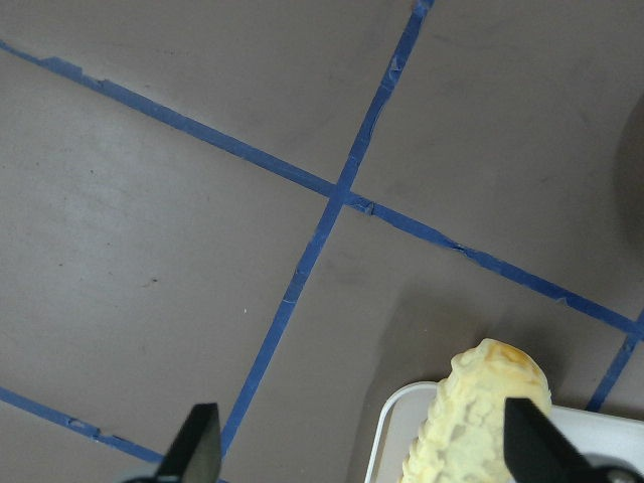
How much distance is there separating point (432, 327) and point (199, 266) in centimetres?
17.1

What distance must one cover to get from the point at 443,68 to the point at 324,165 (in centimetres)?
10.0

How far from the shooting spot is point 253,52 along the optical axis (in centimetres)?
30.7

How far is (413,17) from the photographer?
11.91 inches

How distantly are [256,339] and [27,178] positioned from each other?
0.19 meters

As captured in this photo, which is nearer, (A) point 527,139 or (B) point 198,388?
(A) point 527,139

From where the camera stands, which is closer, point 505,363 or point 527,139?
point 505,363

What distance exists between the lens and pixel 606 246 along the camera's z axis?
1.067 feet

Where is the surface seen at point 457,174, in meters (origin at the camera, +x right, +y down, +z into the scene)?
(0.090, -0.046, 0.318)

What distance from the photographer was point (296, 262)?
0.33 m

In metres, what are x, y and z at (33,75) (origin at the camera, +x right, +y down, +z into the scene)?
(-0.193, -0.110, 0.309)

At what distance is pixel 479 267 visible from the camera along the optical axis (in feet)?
1.08

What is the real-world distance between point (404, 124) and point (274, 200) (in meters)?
0.10

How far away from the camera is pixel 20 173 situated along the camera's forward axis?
31.9 cm

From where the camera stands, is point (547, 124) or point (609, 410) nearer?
point (547, 124)

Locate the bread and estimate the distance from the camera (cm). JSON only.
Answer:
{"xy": [484, 423], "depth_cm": 28.9}

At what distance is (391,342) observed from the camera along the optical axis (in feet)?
1.11

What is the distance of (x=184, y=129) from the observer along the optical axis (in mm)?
314
